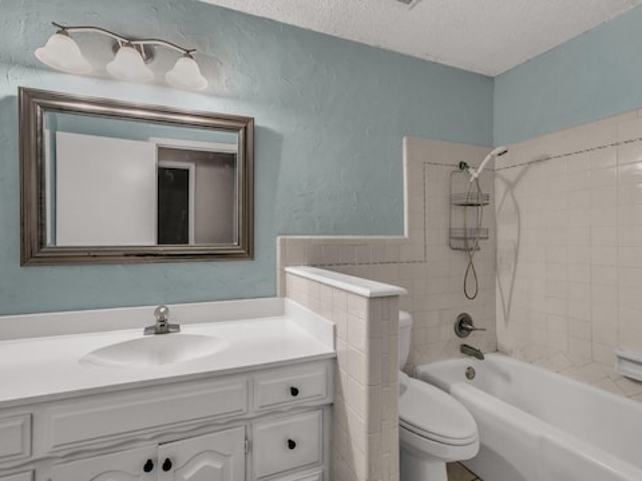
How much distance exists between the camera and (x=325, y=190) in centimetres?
179

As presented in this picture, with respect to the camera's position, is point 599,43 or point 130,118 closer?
point 130,118

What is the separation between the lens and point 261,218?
1.62m

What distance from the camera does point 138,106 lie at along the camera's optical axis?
133cm

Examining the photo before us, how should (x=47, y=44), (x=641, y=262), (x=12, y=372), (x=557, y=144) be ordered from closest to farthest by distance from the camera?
(x=12, y=372)
(x=47, y=44)
(x=641, y=262)
(x=557, y=144)

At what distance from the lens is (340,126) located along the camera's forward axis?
1.83 metres

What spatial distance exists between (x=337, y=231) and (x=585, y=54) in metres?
1.62

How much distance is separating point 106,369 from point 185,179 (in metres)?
0.84

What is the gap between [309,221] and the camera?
5.72ft

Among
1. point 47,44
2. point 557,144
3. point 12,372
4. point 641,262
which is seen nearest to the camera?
point 12,372

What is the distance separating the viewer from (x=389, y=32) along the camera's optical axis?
1824 mm

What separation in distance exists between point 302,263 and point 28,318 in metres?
1.21

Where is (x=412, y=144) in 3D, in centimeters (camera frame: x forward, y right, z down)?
(205, 53, -58)

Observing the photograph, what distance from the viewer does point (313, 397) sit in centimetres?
119

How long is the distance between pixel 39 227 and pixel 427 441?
1.75 metres

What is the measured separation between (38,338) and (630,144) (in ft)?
9.27

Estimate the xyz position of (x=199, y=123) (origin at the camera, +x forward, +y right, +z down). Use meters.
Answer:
(1.45, -0.57, -0.55)

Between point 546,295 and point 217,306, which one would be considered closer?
point 217,306

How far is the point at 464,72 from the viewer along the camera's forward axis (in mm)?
2257

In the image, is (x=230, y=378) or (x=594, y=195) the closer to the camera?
(x=230, y=378)

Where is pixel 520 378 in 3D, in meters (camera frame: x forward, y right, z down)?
(2.16, 1.20, 0.85)

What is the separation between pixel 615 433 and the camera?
173 centimetres

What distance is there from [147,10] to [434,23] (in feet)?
4.62
